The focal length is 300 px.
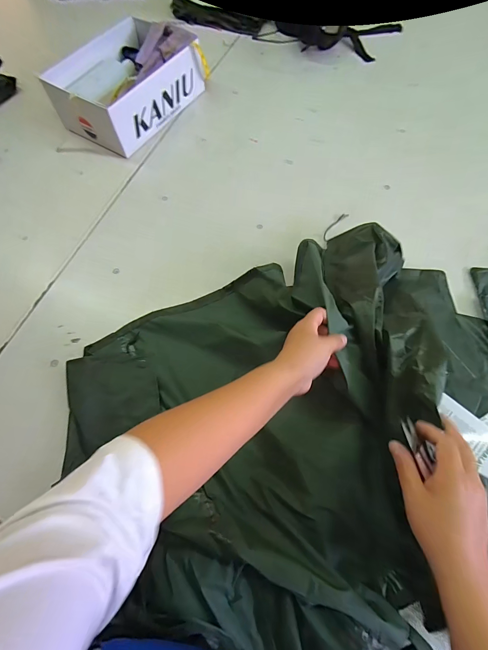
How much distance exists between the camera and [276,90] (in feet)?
2.994

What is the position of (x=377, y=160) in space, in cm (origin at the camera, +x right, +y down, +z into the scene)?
(33.6, -41.5, 75.2)

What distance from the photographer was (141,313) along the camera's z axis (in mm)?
618

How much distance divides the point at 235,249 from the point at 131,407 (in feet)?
1.281

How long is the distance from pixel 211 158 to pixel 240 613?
0.910 metres

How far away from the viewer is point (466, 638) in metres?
0.250

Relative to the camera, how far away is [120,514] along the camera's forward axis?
0.225 metres

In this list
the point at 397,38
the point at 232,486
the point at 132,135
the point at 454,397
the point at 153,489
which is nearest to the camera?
the point at 153,489

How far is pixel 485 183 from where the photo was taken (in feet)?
2.424

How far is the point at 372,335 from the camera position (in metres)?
0.404

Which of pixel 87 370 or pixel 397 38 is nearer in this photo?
pixel 87 370

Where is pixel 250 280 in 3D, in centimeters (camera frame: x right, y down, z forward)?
(1.2, -8.1, 54.5)

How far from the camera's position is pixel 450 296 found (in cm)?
59.1

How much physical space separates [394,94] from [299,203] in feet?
1.733

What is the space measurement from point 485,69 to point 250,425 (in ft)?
4.267

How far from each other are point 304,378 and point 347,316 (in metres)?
0.130

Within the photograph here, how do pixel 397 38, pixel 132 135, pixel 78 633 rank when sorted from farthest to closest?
pixel 397 38
pixel 132 135
pixel 78 633

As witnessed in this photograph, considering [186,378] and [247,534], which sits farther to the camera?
[186,378]

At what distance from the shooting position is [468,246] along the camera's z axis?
2.130 ft

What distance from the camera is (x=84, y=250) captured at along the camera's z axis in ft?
2.151

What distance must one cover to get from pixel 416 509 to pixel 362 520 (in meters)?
0.161

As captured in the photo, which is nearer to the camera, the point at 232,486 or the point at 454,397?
the point at 232,486

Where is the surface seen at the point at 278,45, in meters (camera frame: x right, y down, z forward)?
(0.110, -0.891, 0.954)
